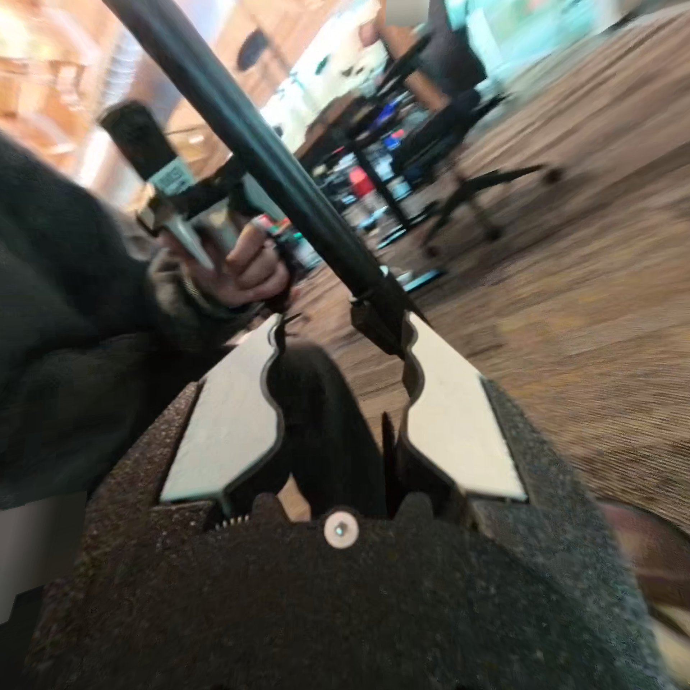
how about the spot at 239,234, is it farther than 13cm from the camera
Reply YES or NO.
YES
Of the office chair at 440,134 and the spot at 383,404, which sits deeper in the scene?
the office chair at 440,134
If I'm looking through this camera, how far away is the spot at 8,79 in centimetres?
about 275.4cm
